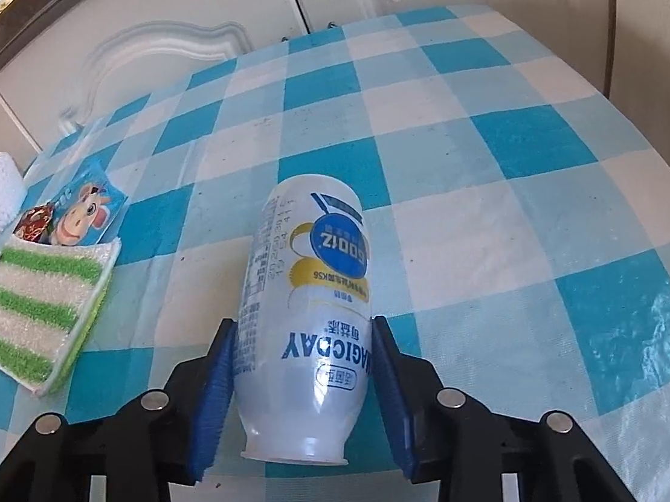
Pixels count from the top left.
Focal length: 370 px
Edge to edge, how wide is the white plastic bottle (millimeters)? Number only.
39

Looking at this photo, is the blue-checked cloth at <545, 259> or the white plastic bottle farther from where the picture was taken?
blue-checked cloth

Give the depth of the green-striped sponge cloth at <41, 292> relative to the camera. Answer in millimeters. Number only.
170

